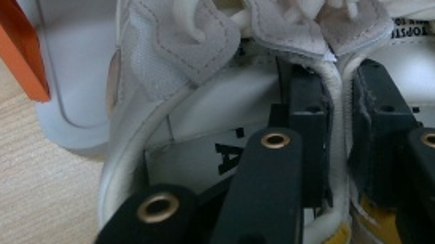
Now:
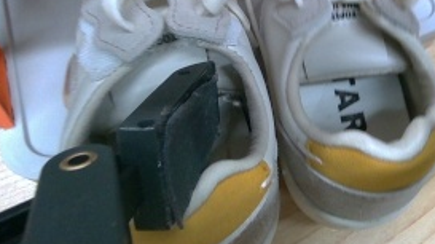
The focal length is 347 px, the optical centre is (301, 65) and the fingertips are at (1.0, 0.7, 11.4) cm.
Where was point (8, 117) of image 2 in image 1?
[44, 90]
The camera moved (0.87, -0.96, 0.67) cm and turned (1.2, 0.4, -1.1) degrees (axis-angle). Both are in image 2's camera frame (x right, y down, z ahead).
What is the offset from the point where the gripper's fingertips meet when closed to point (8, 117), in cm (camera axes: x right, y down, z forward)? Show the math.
In image 1: (44, 90)
Lens distortion: small
Corrected for the turn = (44, 90) rotated by (-1.2, -0.4, 1.1) degrees = (39, 92)
Parallax in x = 39 - 8 = 31 px
Pixels from centre = 39 - 301 = -262 px
Depth = (focal length * move right - pixels from centre * move ahead) / parallax = (347 * 0.87 - (-262) * 0.67) / 31 = (301.89 - (-175.54)) / 31 = 477.43 / 31 = 15.4 cm
Right of the camera = (x - centre x) * depth / focal length = (8 - 301) * 15.4 / 347 = -13.0 cm
Down from the camera = (y - centre y) * depth / focal length = (117 - 65) * 15.4 / 347 = 2.3 cm
Offset = (right, down, depth) - fingertips = (-13.0, 2.3, 15.4) - (1.0, 0.7, 11.4) = (-14.0, 1.6, 4.0) cm
Between the fingers? no
